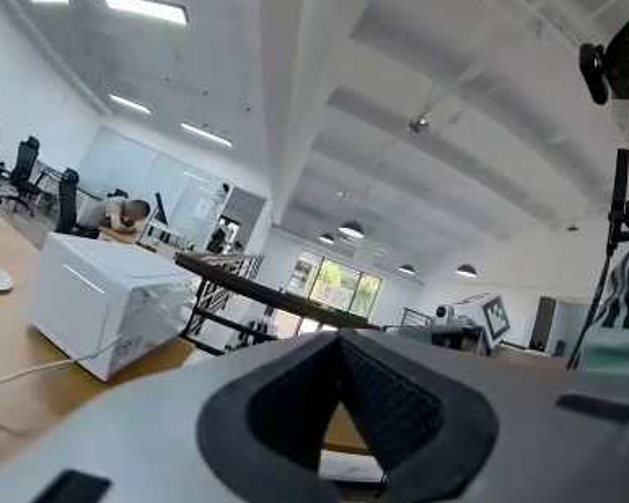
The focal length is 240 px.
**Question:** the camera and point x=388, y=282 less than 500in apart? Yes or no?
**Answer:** Yes

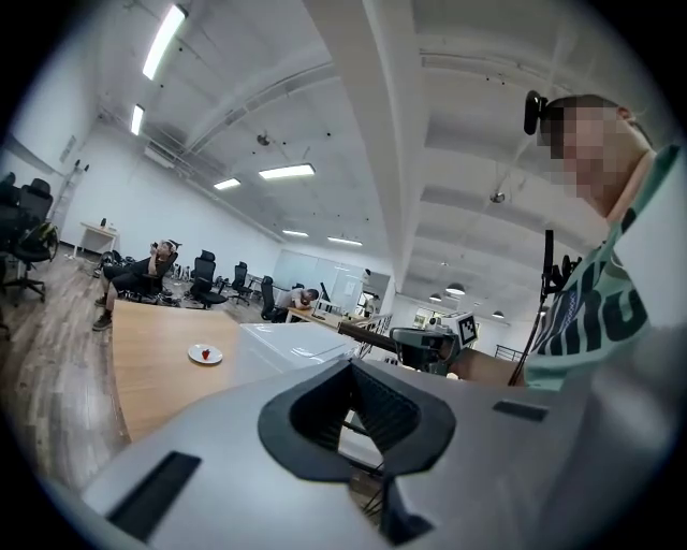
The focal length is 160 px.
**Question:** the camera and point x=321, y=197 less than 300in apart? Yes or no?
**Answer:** Yes

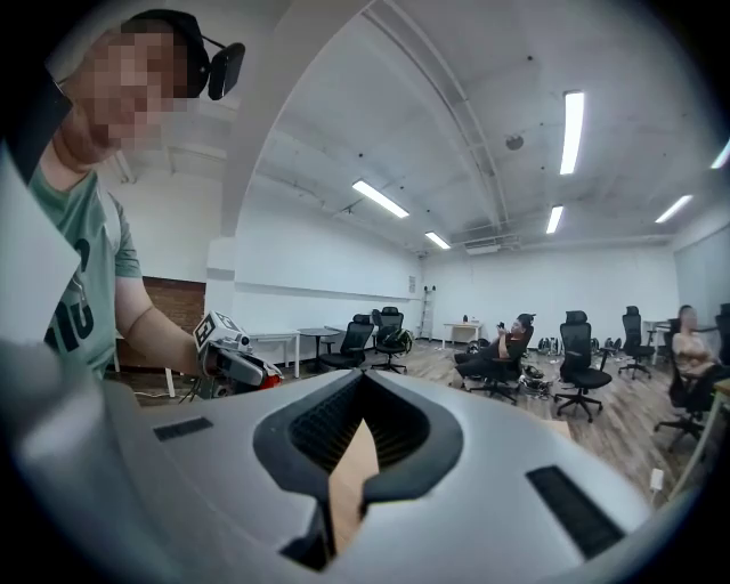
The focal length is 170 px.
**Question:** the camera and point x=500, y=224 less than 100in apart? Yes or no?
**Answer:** No

